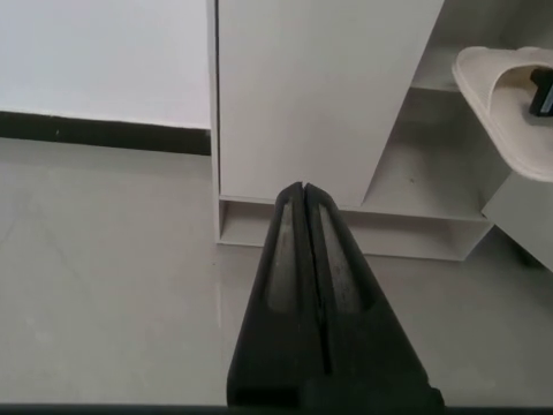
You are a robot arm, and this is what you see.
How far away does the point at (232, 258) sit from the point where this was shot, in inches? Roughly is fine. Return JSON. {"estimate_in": 31}
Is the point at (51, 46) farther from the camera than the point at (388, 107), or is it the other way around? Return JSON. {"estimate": "point at (51, 46)"}
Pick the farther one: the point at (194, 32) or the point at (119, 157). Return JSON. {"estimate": "point at (119, 157)"}
